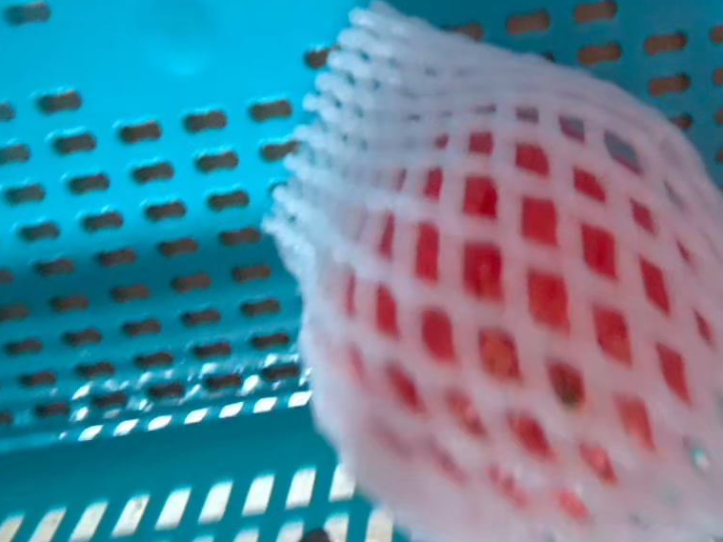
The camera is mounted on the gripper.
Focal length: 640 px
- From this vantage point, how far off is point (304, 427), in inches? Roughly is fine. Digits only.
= 7
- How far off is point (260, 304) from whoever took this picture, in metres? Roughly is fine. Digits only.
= 0.18
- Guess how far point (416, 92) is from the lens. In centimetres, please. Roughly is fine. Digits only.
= 12
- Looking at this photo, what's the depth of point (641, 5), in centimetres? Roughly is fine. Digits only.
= 13
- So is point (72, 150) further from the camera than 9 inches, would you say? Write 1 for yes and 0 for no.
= 0
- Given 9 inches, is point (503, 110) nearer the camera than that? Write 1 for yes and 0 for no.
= 1
